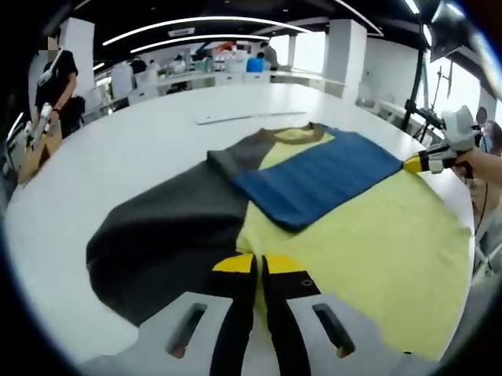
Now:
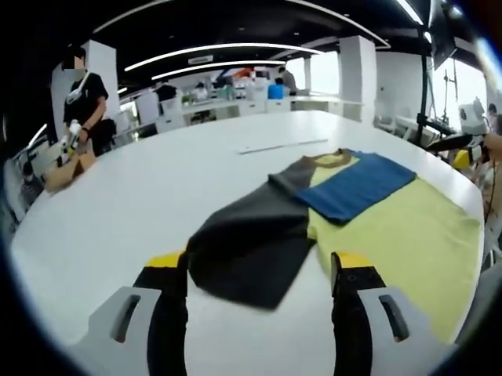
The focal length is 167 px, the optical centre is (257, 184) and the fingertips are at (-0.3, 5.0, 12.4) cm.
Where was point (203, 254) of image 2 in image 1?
[102, 262]
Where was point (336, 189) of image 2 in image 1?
[297, 175]
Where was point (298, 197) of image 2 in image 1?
[238, 184]
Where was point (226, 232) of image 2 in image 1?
[128, 235]
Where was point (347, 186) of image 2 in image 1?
[315, 172]
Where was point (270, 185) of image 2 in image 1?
[206, 166]
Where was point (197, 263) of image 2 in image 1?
[97, 273]
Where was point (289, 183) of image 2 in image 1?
[232, 164]
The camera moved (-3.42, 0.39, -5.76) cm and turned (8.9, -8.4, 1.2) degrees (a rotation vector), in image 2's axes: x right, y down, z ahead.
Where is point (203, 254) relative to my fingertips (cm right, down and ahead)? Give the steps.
Same point in image 1: (102, 262)
Lens distortion: too large to triangulate
Depth ≈ 14.8 cm
Right of the camera ≈ -5.3 cm
Down from the camera ≈ 6.9 cm
From the fingertips = (right, down, depth) - fingertips = (-5.3, 6.9, 14.8) - (-0.3, 5.0, 12.4) = (-5.0, 1.9, 2.4) cm
Between the fingers? no
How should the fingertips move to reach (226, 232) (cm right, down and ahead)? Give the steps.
Same point in image 1: (128, 235)
Lens distortion: too large to triangulate
Depth ≈ 16.4 cm
Right of the camera ≈ -3.2 cm
Down from the camera ≈ 4.9 cm
From the fingertips = (right, down, depth) - fingertips = (-3.2, 4.9, 16.4) - (-0.3, 5.0, 12.4) = (-2.9, -0.1, 4.0) cm
Between the fingers? no
